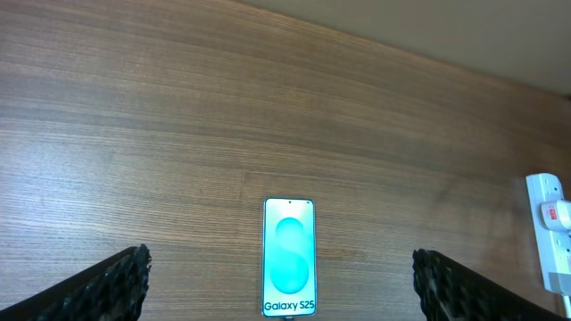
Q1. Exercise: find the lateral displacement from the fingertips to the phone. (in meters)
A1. Right 0.003 metres

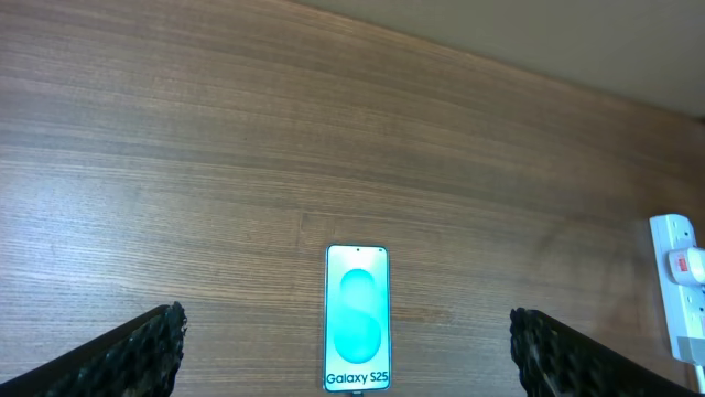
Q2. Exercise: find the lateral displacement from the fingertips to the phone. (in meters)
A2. Right 0.003 metres

